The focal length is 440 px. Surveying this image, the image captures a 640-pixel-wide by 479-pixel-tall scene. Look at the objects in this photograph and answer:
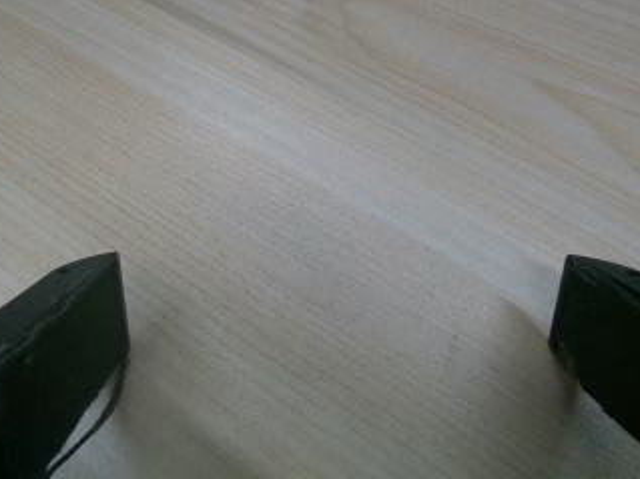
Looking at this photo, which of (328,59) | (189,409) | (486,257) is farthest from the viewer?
(328,59)

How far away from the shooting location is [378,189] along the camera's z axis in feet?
0.404

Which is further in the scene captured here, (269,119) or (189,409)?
(269,119)

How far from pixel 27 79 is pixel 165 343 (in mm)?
105

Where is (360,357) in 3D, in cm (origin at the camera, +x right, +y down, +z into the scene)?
(0.9, 2.8, 10.2)

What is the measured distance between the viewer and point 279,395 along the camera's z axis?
0.097 metres

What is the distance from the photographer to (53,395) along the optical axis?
6.1cm

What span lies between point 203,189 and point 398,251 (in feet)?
0.184

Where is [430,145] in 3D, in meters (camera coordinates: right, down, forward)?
(0.032, -0.028, 0.131)

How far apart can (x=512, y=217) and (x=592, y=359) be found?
49mm

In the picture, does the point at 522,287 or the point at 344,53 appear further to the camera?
the point at 344,53

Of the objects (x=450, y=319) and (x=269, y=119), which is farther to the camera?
(x=269, y=119)

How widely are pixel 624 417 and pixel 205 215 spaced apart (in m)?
0.099

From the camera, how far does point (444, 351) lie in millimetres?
104

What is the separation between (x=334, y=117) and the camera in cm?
13.5

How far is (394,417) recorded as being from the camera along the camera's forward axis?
97mm

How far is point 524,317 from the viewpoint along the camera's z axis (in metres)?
0.108

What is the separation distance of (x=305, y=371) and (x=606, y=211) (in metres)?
0.093

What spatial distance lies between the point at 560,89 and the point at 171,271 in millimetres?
133

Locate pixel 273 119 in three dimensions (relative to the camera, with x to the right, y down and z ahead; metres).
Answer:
(-0.014, -0.037, 0.133)

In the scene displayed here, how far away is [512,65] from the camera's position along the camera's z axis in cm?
14.8

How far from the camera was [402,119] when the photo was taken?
0.444ft

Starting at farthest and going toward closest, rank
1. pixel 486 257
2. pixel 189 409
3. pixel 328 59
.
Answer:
pixel 328 59 → pixel 486 257 → pixel 189 409
